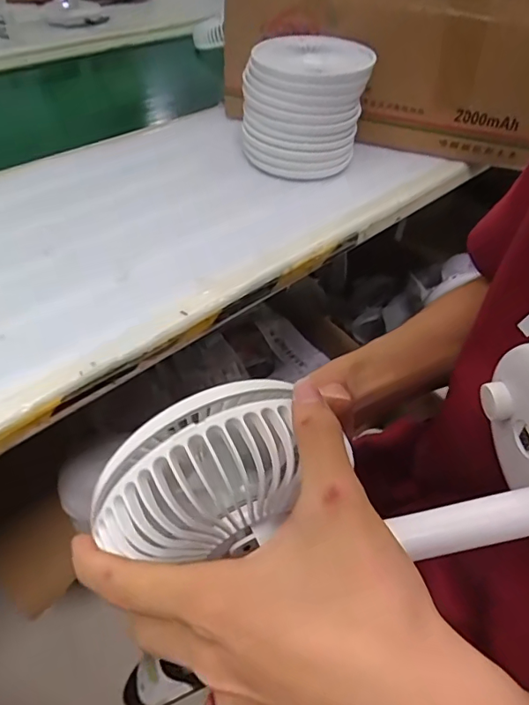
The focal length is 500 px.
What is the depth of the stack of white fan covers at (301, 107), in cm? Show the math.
Opposite edges: (309, 35), (309, 181)
Physical size ≈ 16.9 cm
Size in pixels = 181 - 35 = 146 px
Depth = focal length * physical size / size in pixels = 500 * 16.9 / 146 = 57.9 cm
